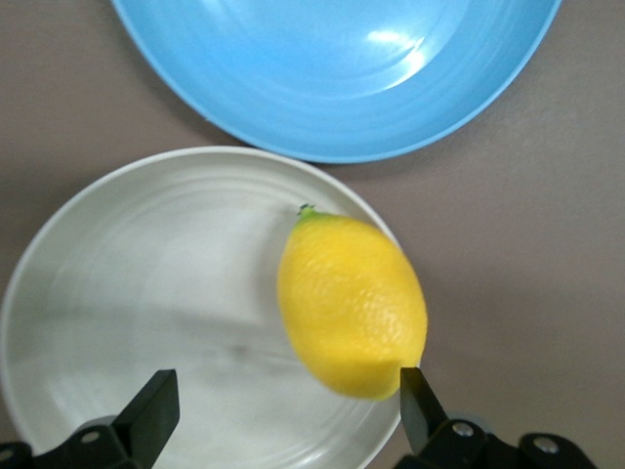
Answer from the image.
Question: i need the depth for the point at (144,185)
Roughly is fine.
Answer: approximately 18 centimeters

Question: i need the depth for the point at (471,78)
Roughly is fine.
Answer: approximately 18 centimeters

Question: i need the depth for the point at (422,433)
Roughly is fine.
Answer: approximately 12 centimeters

Question: i need the depth for the point at (284,431)
Roughly is fine.
Answer: approximately 22 centimeters

Question: i need the depth for the point at (229,207)
Roughly is fine.
Answer: approximately 19 centimeters

Question: i need the depth for the point at (73,128)
Roughly is fine.
Answer: approximately 19 centimeters

